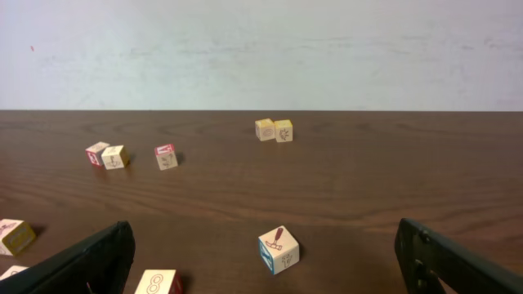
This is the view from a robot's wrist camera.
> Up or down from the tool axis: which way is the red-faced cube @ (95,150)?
down
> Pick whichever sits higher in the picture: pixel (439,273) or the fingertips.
the fingertips
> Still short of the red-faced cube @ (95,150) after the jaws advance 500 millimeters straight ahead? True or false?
false
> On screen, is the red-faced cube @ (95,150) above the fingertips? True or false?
true
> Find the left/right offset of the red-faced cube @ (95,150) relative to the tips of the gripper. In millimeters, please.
277 millimeters left
